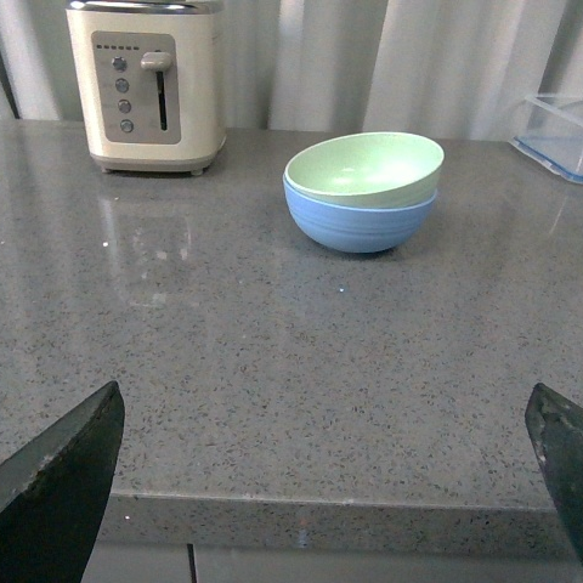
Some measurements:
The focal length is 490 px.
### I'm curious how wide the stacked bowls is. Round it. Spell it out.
thirteen centimetres

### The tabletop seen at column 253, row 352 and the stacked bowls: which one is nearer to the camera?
the tabletop

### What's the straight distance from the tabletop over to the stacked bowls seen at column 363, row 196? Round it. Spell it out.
fifteen centimetres

